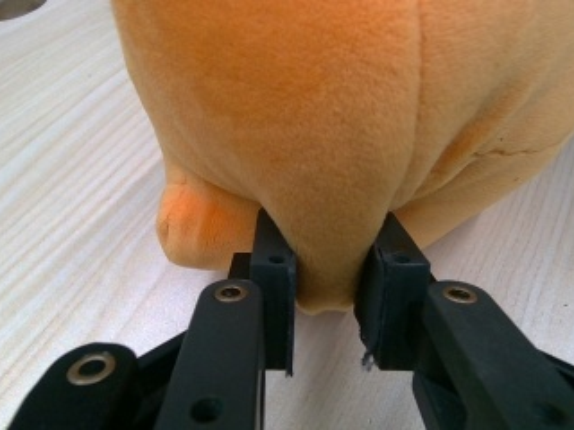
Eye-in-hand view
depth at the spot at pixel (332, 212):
7.6 centimeters
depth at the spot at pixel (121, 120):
19.9 centimeters
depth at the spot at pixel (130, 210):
16.3 centimeters
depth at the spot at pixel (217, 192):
9.6 centimeters
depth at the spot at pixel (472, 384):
5.0 centimeters
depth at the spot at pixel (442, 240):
14.0 centimeters
